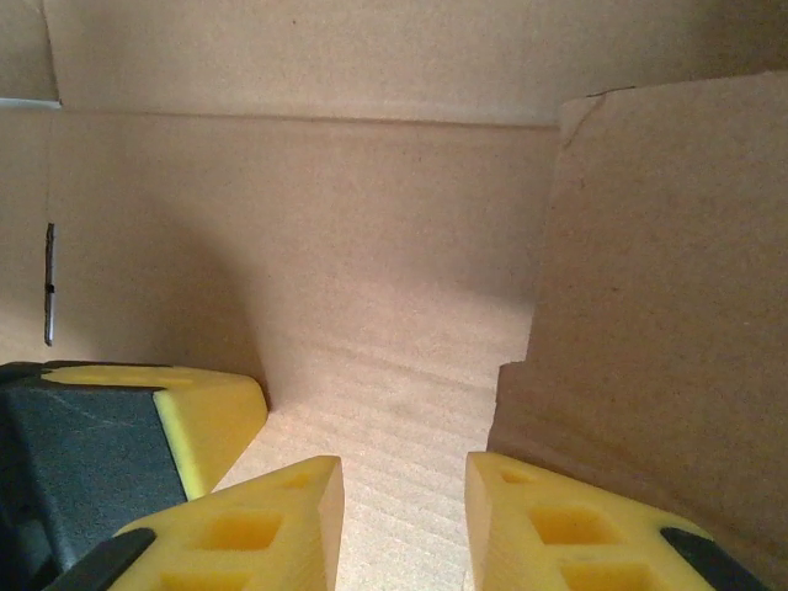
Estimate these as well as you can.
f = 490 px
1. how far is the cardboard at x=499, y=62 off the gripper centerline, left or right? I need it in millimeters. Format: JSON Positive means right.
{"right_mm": 26}
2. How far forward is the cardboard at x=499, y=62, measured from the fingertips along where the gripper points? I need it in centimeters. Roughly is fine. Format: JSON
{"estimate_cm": 8}
